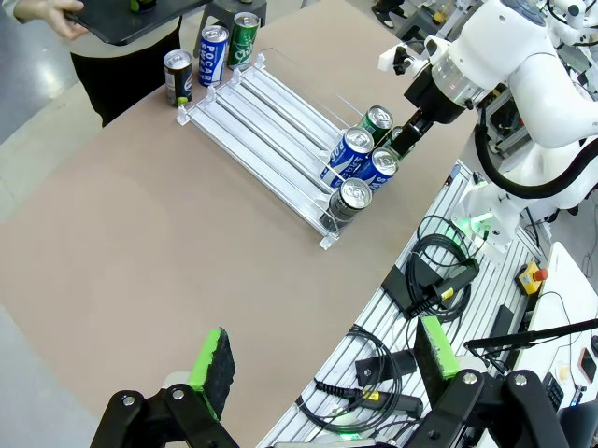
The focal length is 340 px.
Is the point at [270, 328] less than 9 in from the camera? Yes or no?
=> no
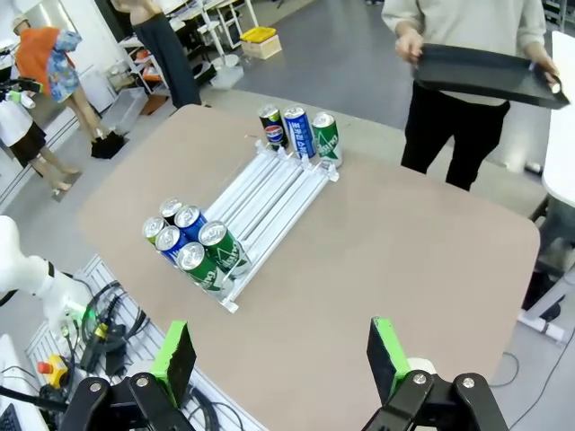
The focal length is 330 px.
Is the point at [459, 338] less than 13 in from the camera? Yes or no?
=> no
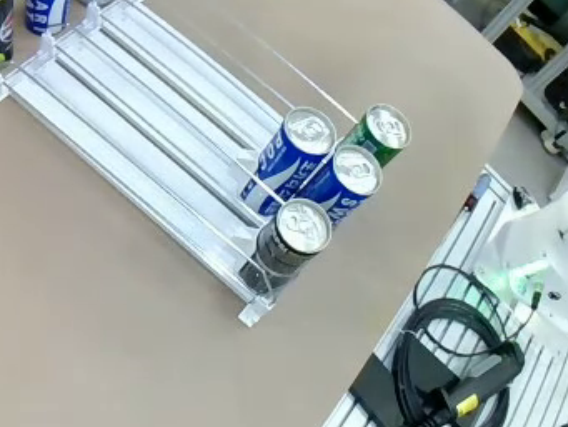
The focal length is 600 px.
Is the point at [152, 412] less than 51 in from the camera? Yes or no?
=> yes
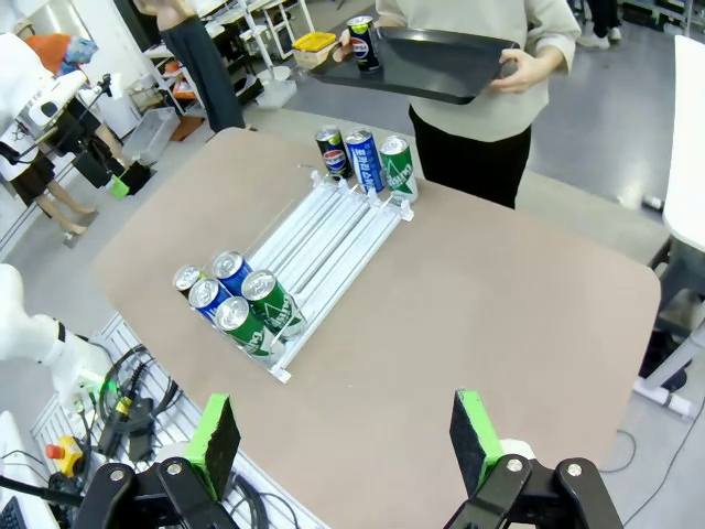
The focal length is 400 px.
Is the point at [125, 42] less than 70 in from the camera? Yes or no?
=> no
